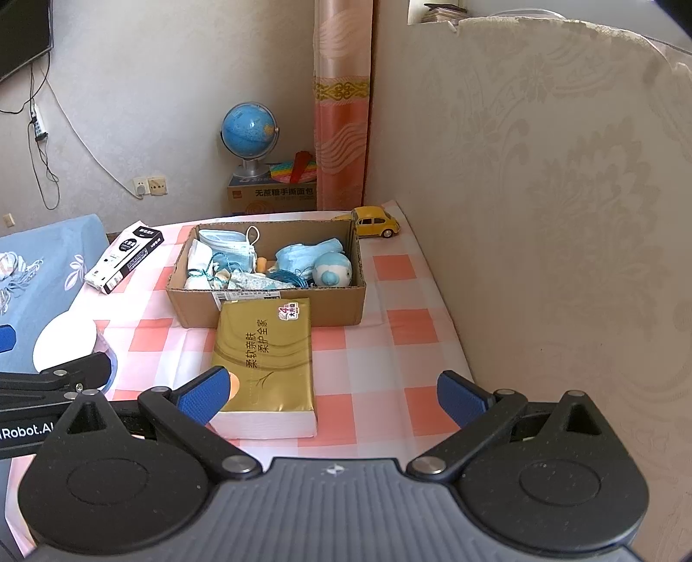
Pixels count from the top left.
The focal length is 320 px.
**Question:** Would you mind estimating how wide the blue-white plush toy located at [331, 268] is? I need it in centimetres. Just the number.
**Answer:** 4.5

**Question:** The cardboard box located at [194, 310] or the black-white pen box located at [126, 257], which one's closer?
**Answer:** cardboard box

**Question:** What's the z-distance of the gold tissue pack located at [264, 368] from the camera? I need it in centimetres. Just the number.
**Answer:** 27.1

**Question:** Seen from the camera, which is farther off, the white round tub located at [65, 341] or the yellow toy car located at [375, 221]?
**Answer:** yellow toy car

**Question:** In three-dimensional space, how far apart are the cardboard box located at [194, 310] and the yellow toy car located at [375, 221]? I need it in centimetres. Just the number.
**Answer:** 30.7

